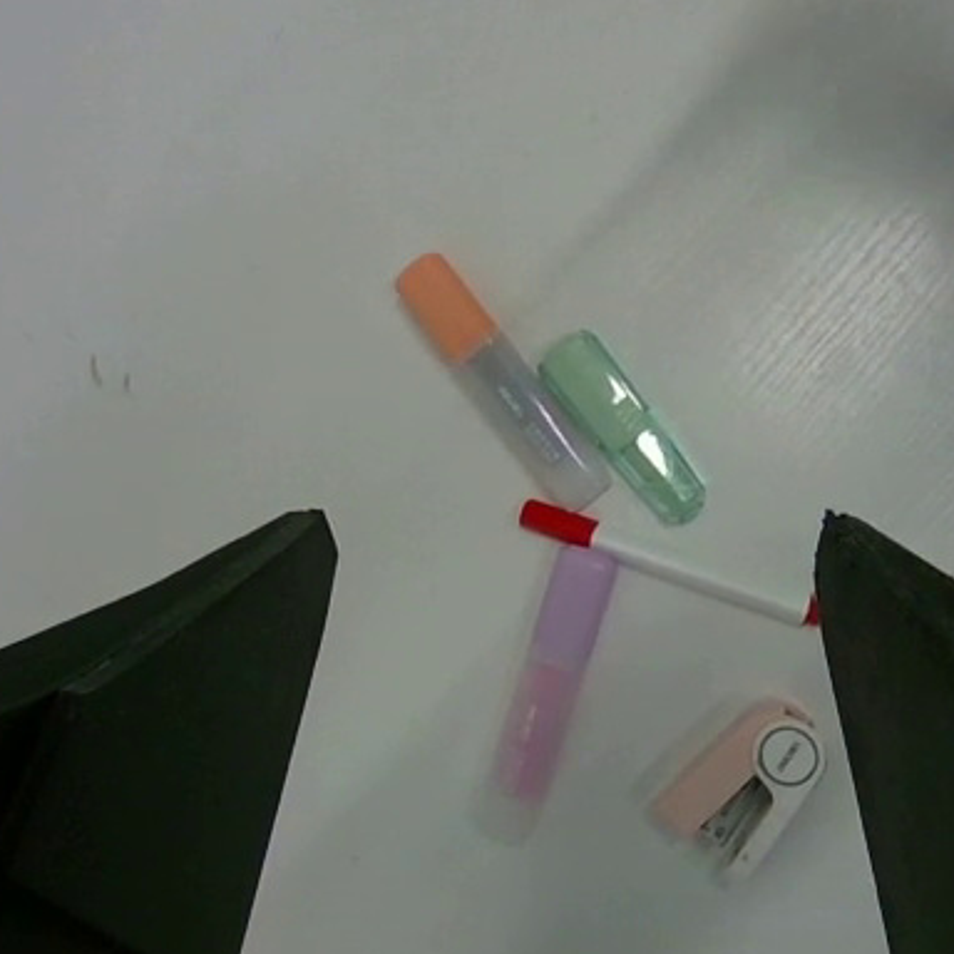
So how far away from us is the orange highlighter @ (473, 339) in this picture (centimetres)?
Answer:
38.3 centimetres
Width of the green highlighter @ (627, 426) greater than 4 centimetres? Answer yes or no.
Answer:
no
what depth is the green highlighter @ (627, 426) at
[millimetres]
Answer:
375 millimetres
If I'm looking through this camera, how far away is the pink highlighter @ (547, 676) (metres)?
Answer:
0.384 metres
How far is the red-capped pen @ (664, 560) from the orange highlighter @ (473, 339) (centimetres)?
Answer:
11.4 centimetres
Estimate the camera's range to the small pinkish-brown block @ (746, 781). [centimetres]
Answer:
34.9 centimetres
